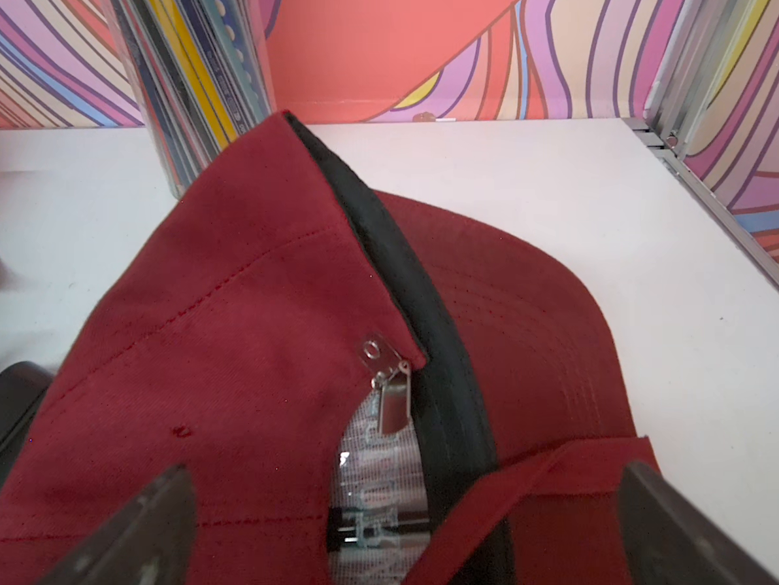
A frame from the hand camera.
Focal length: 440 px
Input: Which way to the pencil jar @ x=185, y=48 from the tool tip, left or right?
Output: left
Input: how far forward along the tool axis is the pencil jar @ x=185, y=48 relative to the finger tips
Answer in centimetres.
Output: 20.3 centimetres
